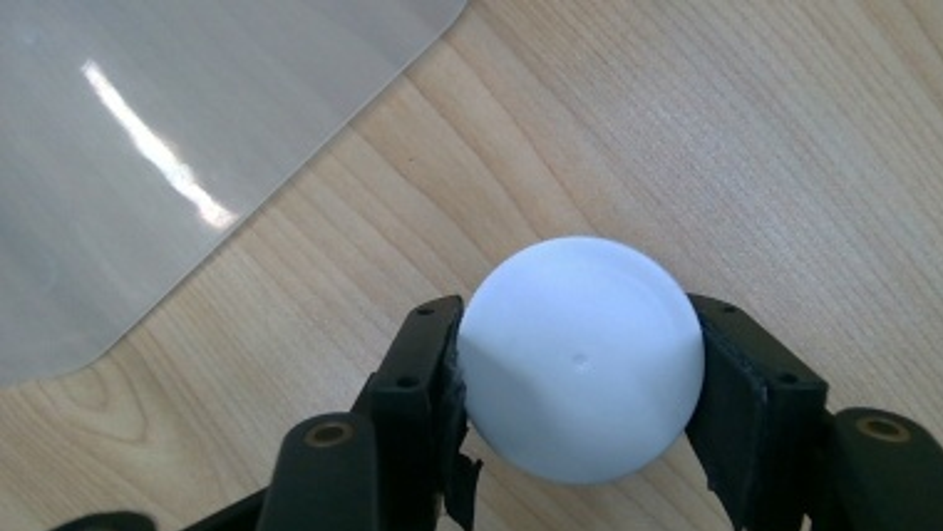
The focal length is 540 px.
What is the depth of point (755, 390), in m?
0.071
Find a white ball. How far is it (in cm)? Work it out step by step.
Location: (579, 341)
Edge pixels: (460, 361), (703, 361)
Size in the image = 703 − 460 = 243 px
Actual size ≈ 3.9 cm
Distance = focal length × actual size / size in the image = 540 × 3.9 / 243 = 8.7 cm
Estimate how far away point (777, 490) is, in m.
0.073
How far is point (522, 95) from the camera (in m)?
0.139
